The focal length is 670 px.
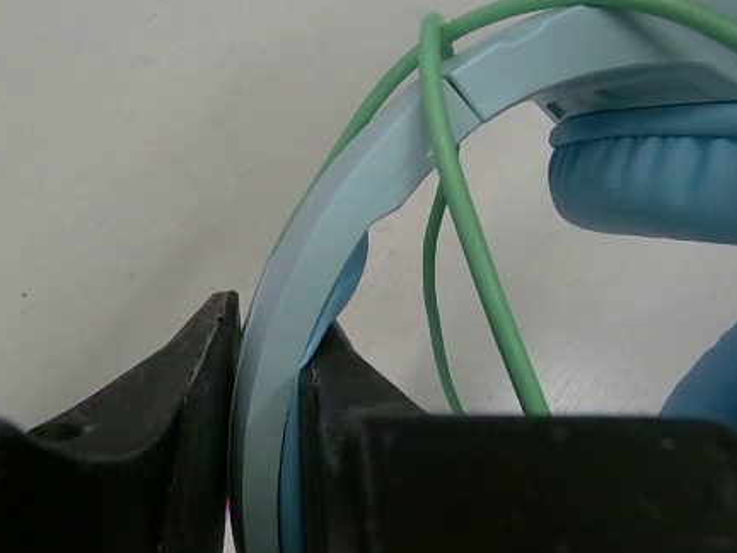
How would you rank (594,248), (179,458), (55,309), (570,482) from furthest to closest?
(594,248) > (55,309) > (179,458) > (570,482)

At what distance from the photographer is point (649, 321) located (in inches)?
17.31

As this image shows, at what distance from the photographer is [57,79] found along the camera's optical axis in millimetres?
441

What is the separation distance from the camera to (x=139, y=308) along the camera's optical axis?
16.03 inches

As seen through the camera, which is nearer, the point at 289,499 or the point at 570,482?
the point at 570,482

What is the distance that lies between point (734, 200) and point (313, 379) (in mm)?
73

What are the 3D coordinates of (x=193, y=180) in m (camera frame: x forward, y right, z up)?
(0.432, -0.116, 0.064)

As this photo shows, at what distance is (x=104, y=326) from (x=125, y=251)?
0.049m

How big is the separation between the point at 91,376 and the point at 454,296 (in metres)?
0.229

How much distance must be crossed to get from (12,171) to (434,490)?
463mm

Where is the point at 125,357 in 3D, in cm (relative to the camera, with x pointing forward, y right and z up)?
(39.9, -14.8, -5.0)

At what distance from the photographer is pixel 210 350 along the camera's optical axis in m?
0.107

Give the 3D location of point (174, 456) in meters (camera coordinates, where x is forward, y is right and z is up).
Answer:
(0.071, -0.021, -0.019)

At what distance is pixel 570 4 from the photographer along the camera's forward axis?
0.349 feet

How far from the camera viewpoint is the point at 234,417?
111 mm

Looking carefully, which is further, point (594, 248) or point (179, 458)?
point (594, 248)

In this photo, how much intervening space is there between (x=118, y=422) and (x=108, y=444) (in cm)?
1.0

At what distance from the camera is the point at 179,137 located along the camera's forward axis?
439 mm

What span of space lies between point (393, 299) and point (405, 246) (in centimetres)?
3.6

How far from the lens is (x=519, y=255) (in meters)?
0.442

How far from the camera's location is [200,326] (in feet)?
0.394

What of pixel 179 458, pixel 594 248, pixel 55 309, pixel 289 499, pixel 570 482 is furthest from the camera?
pixel 594 248

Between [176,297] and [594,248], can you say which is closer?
[176,297]
